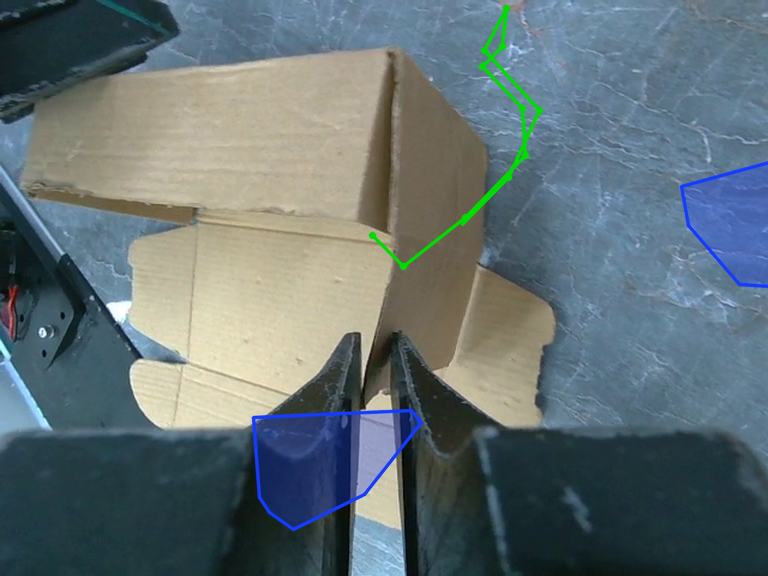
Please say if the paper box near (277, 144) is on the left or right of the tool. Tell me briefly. To grasp the paper box near (277, 144), the jaws have to slide left.
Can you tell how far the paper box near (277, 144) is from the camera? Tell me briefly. The paper box near (277, 144) sits 13.4 cm from the camera.
